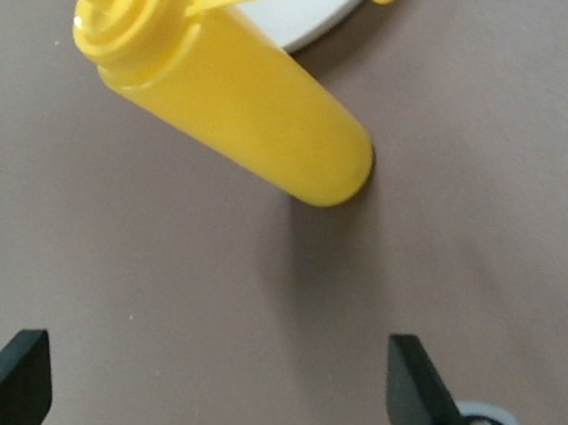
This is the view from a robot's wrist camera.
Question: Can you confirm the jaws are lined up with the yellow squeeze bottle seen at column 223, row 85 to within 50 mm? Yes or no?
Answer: No.

